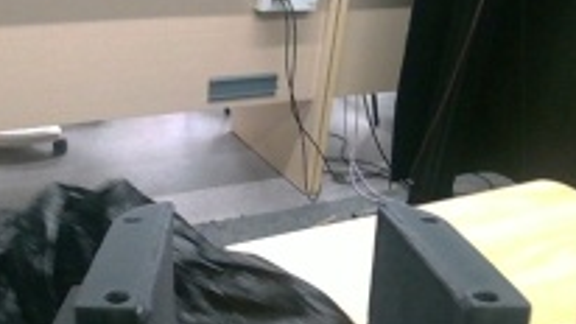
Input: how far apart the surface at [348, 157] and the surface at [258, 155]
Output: Looks like 31.8 centimeters.
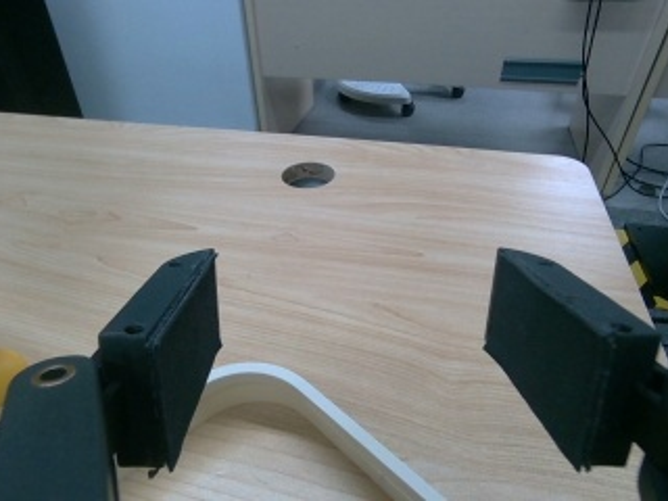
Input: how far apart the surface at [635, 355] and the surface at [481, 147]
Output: Looks like 180.1 centimeters.
